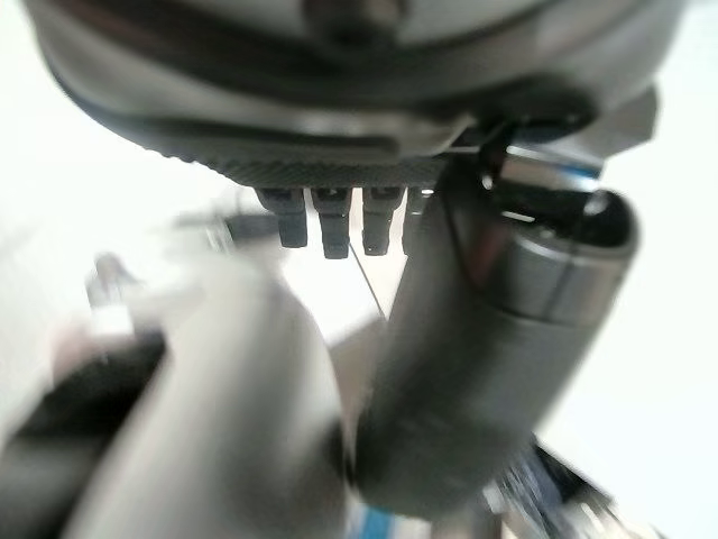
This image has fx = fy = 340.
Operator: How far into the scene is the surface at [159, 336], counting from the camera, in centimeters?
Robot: 8.9 cm.
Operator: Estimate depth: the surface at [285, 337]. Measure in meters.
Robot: 0.112 m.
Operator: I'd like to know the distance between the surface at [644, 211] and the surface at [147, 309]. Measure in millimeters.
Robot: 227 mm.
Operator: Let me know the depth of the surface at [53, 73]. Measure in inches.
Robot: 2.0 in.
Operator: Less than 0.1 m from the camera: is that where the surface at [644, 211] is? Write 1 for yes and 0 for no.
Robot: 0
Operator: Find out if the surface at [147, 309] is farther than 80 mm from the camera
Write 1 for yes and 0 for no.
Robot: 1
